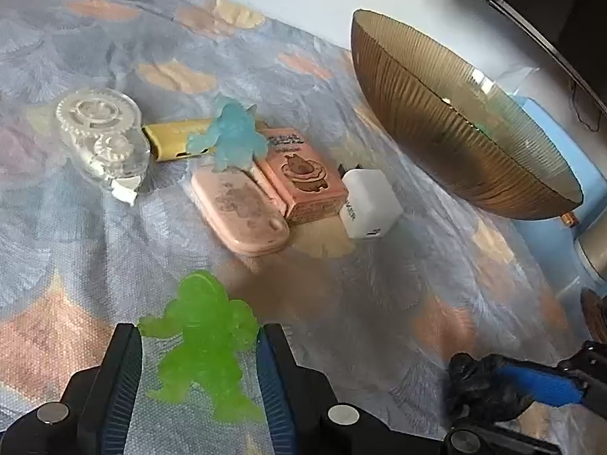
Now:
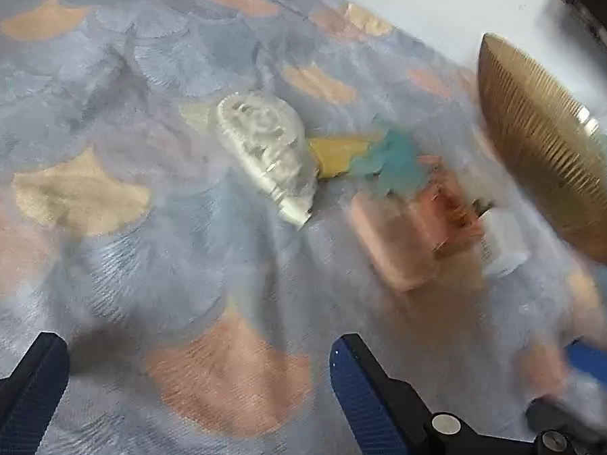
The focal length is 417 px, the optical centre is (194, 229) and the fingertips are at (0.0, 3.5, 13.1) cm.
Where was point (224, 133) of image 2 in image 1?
[64, 130]
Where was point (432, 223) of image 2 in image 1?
[279, 189]
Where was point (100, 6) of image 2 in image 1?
out of view
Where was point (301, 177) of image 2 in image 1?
[130, 160]
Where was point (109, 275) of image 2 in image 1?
out of view
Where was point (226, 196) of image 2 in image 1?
[60, 185]
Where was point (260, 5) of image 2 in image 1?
[119, 10]
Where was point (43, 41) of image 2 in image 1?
out of view
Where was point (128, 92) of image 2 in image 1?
out of view
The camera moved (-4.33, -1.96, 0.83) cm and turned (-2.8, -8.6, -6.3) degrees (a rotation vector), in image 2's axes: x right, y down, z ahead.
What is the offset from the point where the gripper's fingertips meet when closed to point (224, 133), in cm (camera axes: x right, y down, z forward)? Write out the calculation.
In image 1: (64, 130)
Lens distortion: too large to triangulate
Depth ≈ 20.0 cm
Right of the camera = (x − centre x) × depth ÷ focal length = (224 − 194) × 20.0 ÷ 417 = 1.4 cm
Down from the camera = (y − centre y) × depth ÷ focal length = (133 − 229) × 20.0 ÷ 417 = -4.6 cm
Offset = (right, down, depth) − fingertips = (1.4, -4.6, 20.0) − (0.0, 3.5, 13.1) = (1.4, -8.1, 6.9) cm
Between the fingers? no
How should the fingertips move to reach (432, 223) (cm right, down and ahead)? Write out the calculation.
In image 1: (279, 189)
Lens distortion: too large to triangulate
Depth ≈ 17.6 cm
Right of the camera ≈ 11.4 cm
Down from the camera ≈ -0.3 cm
Offset = (right, down, depth) − fingertips = (11.4, -0.3, 17.6) − (0.0, 3.5, 13.1) = (11.4, -3.8, 4.5) cm
Between the fingers? no
